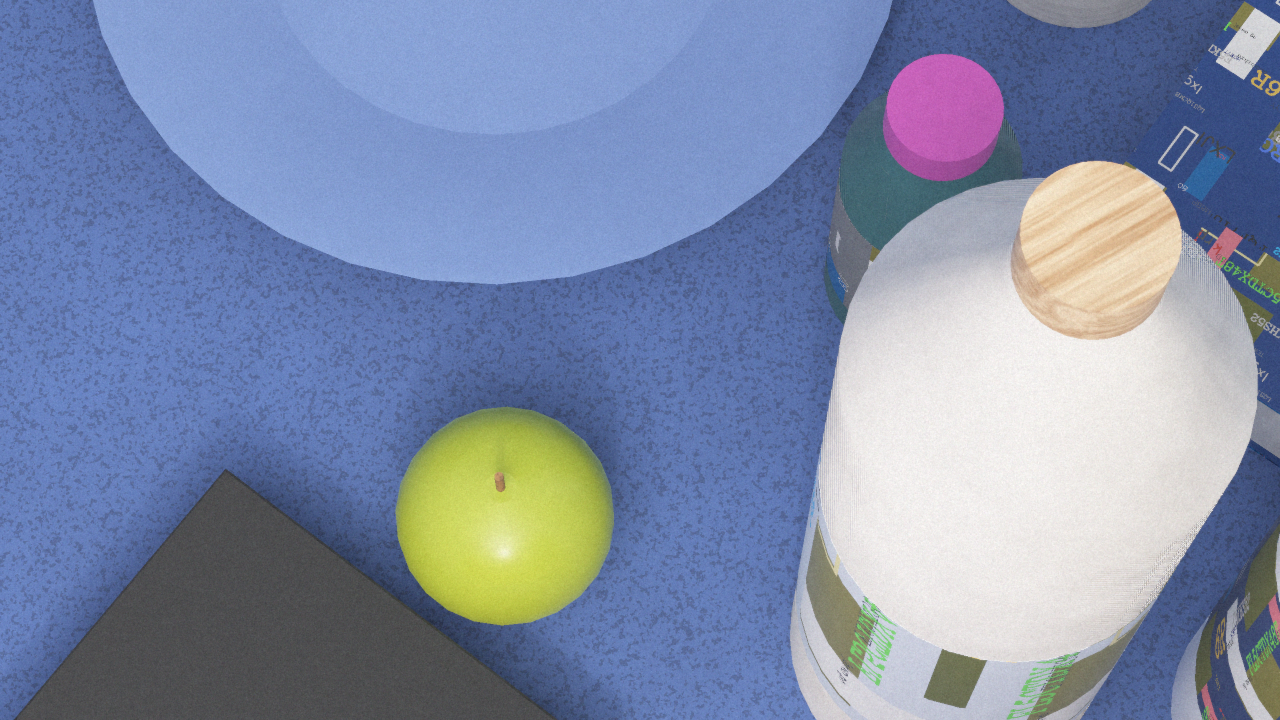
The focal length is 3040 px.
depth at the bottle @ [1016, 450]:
603mm
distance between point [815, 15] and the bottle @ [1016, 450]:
328mm
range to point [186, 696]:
825mm
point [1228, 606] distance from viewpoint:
774mm
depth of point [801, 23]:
907mm
